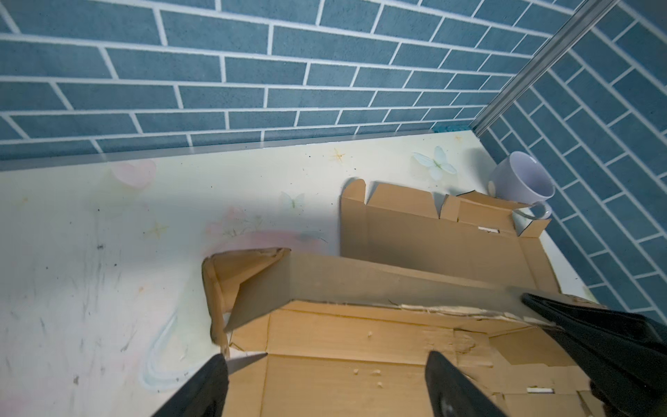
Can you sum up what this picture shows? A dark gripper is near an open cardboard box on a pale tabletop, with a mug behind it and a blue brick-patterned wall in the background.
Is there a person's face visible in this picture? No, there isn't.
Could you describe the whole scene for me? An opened brown cardboard box with raised flaps sits on a white surface decorated with faded flowers and butterflies. A pale mug stands behind it near the corner, and blue walls with white brick lines rise at the back and on the right. Dark gripper parts reach in from the bottom and right edges.
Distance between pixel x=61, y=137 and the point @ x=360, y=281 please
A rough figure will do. About 45 centimeters
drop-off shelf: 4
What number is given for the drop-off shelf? 4
